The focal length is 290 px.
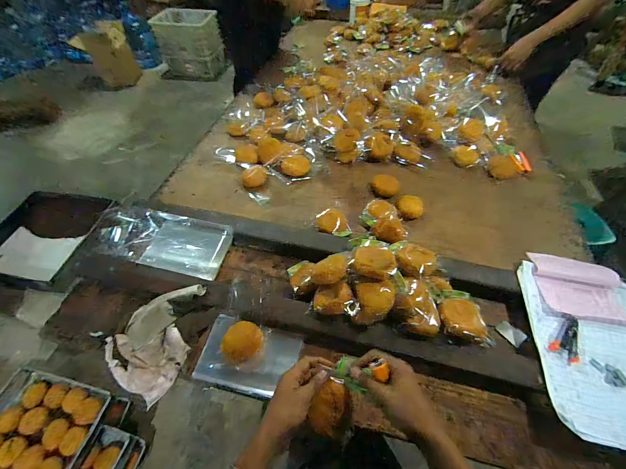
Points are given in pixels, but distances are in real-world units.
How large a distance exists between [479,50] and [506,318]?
1.371 m

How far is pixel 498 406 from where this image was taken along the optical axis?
1.698ft

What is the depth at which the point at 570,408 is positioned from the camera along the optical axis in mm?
482

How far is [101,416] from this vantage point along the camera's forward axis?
3.210ft

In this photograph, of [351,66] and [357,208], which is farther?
[351,66]

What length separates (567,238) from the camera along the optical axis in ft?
2.447

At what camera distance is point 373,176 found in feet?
2.947

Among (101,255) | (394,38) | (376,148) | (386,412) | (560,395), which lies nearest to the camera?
(386,412)

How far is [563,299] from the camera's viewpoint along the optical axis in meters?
0.599

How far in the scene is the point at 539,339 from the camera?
55.3cm

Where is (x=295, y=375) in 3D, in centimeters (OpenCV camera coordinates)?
(-2.5, 20.7, 42.1)

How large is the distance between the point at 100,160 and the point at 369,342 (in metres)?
1.836

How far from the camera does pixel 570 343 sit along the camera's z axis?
54.5 centimetres

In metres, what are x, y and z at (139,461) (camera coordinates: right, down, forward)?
(-0.621, 0.812, 1.026)

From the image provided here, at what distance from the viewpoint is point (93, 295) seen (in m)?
0.655

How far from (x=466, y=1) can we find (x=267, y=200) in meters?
1.584

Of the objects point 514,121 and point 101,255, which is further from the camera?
point 514,121

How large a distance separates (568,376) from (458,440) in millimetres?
229

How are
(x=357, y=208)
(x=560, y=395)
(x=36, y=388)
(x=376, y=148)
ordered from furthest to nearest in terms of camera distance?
(x=36, y=388) → (x=376, y=148) → (x=357, y=208) → (x=560, y=395)

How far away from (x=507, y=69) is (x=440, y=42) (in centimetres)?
46.2

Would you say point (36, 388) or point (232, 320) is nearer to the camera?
point (232, 320)

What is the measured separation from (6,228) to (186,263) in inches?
60.06

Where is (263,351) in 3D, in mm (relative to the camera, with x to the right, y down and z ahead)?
(-99, 234, 573)
